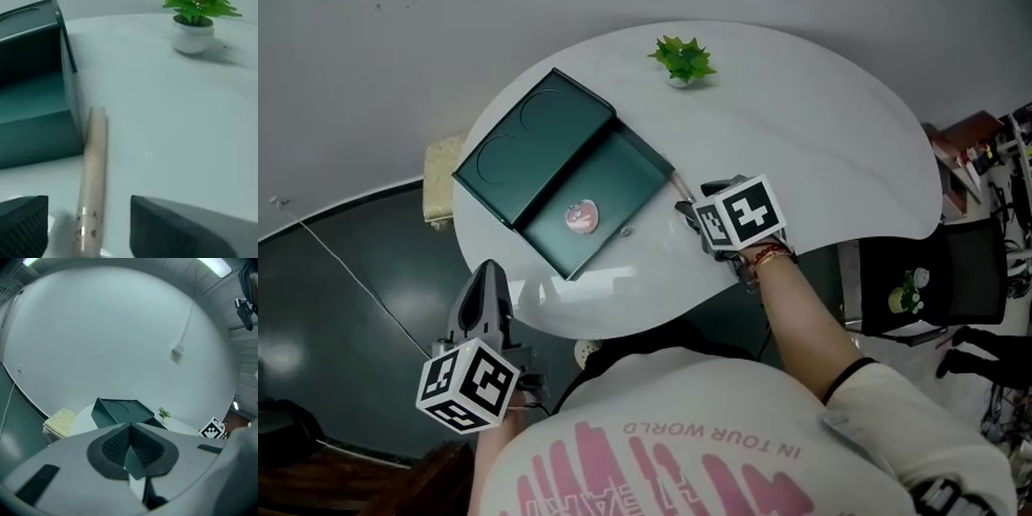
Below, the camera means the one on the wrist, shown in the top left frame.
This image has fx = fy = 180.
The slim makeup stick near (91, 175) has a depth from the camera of 0.120m.
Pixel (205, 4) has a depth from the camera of 0.183m.
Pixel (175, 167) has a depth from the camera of 0.141m.
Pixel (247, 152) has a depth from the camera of 0.148m.
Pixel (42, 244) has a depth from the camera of 0.089m.
